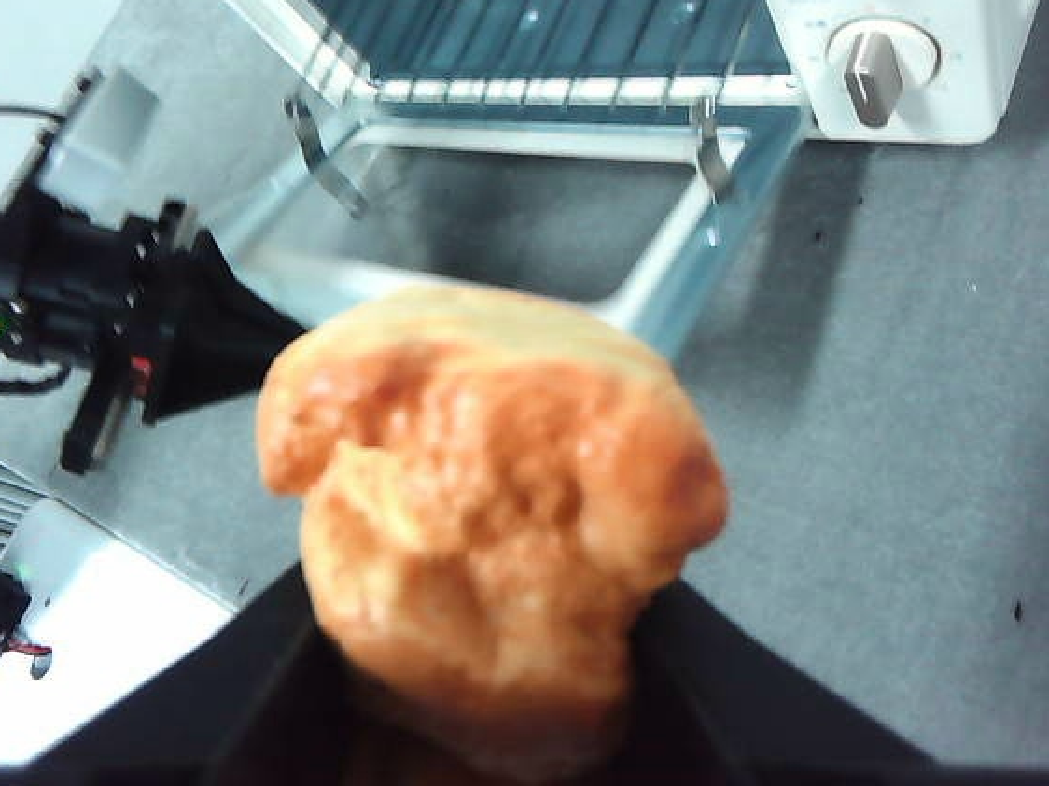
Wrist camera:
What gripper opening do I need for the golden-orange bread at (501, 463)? 4.5 cm.
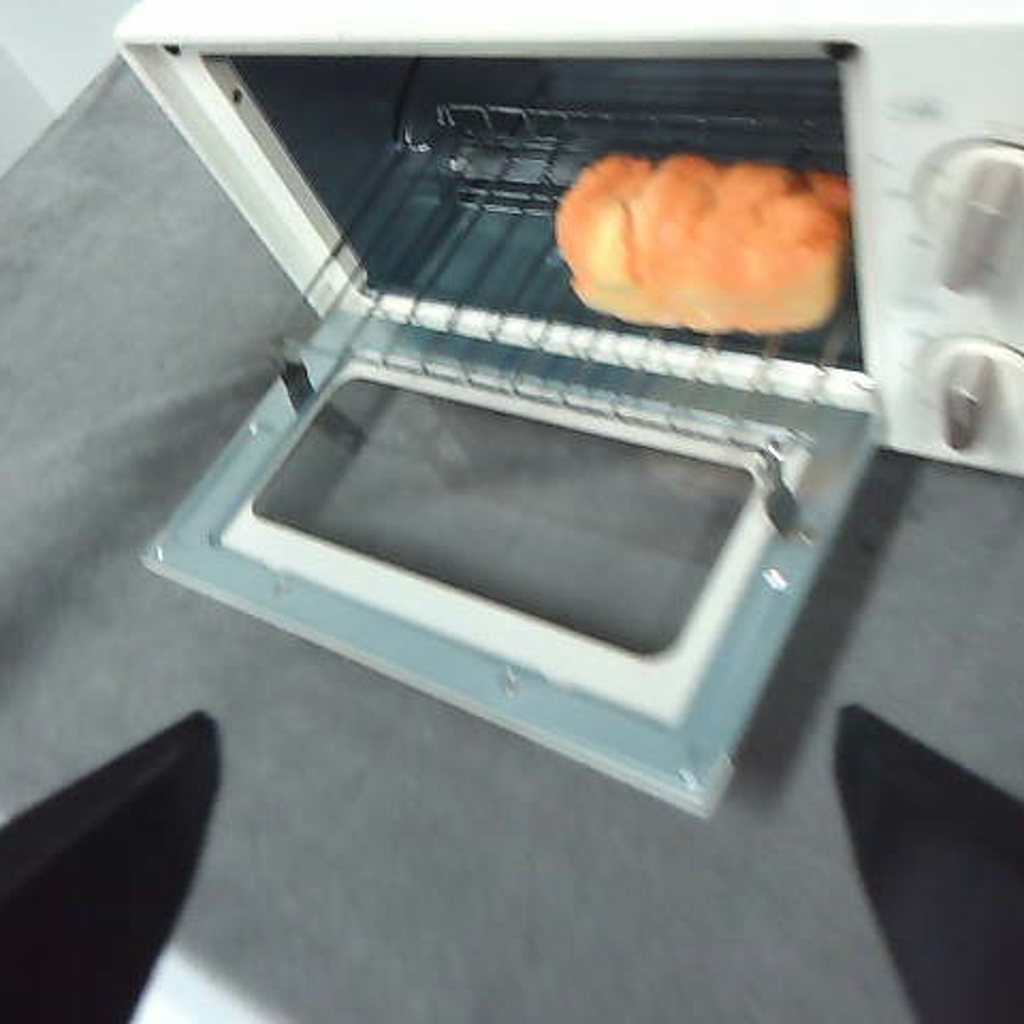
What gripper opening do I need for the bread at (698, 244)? 6.0 cm.
